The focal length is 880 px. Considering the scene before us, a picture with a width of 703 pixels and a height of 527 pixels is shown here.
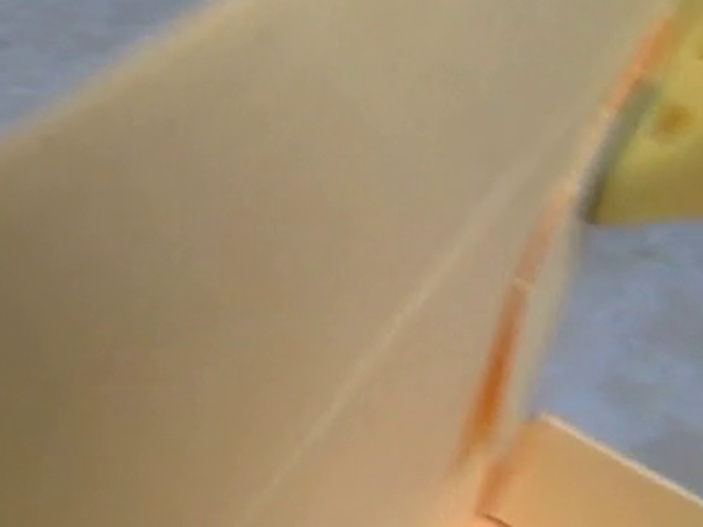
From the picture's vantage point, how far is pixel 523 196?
5.11 inches

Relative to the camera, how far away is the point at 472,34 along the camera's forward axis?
0.089 m

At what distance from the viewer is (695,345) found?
0.372m

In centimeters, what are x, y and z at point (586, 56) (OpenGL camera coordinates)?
(3.0, 2.7, -12.5)

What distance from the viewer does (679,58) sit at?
0.148m

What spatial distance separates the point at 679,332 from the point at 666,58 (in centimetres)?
25.1

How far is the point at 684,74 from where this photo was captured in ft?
0.481

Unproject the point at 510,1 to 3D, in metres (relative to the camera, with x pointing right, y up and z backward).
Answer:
(0.015, 0.026, -0.094)

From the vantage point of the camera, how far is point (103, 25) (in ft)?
1.834

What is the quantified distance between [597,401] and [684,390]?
0.121 ft

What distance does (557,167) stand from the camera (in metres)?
0.138

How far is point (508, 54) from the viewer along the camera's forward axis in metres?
0.100

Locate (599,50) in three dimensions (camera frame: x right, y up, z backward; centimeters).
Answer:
(3.3, 2.8, -12.9)

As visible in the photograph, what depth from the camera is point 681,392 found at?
347mm
